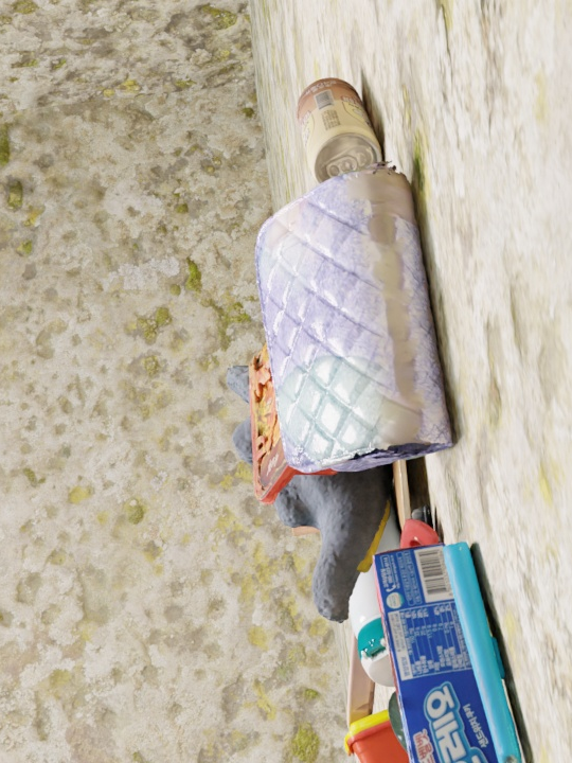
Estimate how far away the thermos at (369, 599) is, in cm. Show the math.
Edge pixels: (391, 511), (384, 686)
Actual span across the line of sight ~ 16.8 cm
Apparent span = sqrt((391 - 384)**2 + (686 - 511)**2) = 175 px
Focal length ~ 970 px
Depth = focal length * actual span / apparent span = 970 * 16.8 / 175 = 93.1 cm
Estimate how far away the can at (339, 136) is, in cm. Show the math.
Edge pixels: (321, 79), (349, 172)
Actual span across the line of sight ~ 8.0 cm
Apparent span = sqrt((349 - 321)**2 + (172 - 79)**2) = 97 px
Depth = focal length * actual span / apparent span = 970 * 8.0 / 97 = 80.0 cm
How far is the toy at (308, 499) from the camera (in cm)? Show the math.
Edge pixels: (227, 375), (347, 611)
Actual span across the line of sight ~ 25.8 cm
Apparent span = sqrt((347 - 227)**2 + (611 - 375)**2) = 265 px
Depth = focal length * actual span / apparent span = 970 * 25.8 / 265 = 94.4 cm
